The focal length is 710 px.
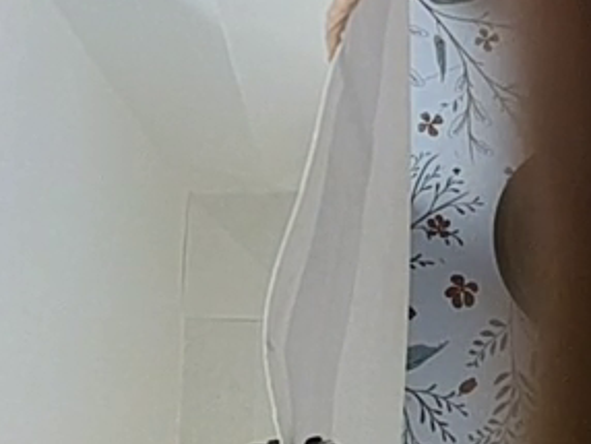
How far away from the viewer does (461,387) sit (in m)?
0.339

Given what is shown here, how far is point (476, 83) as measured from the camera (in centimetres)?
37.9

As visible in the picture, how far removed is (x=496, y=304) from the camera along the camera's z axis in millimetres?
346

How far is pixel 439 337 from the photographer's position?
1.138ft

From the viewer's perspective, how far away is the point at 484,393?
0.336 meters

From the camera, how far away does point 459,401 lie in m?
0.337

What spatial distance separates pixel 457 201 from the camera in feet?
1.191
